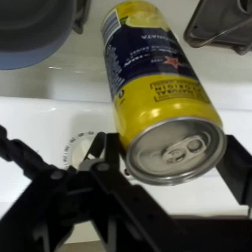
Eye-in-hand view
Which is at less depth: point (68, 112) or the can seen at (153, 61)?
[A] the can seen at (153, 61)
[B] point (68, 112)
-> [A] the can seen at (153, 61)
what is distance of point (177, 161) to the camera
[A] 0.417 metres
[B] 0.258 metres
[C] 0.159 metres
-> [C] 0.159 metres
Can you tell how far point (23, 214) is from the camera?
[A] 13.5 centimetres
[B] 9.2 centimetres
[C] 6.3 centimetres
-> [B] 9.2 centimetres
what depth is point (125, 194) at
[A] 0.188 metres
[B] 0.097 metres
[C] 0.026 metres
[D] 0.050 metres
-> [B] 0.097 metres
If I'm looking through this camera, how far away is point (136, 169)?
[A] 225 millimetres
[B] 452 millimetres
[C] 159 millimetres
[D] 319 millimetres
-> [C] 159 millimetres
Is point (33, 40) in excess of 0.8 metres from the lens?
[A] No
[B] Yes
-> [A] No
